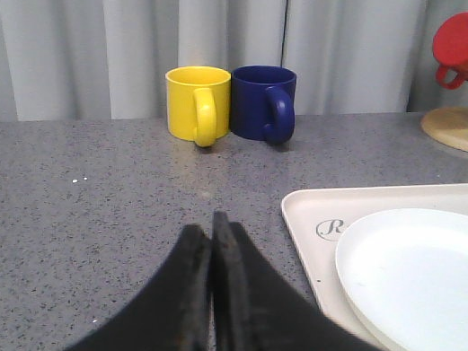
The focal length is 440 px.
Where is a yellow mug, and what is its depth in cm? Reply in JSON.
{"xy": [198, 89], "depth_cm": 56.4}
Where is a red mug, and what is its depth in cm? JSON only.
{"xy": [465, 39], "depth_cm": 51.0}
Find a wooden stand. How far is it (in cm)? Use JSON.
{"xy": [467, 129], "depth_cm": 61.2}
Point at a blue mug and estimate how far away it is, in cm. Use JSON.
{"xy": [261, 113], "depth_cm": 58.3}
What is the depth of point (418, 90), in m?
0.701
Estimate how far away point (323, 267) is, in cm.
37.3
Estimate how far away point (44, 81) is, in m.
0.647
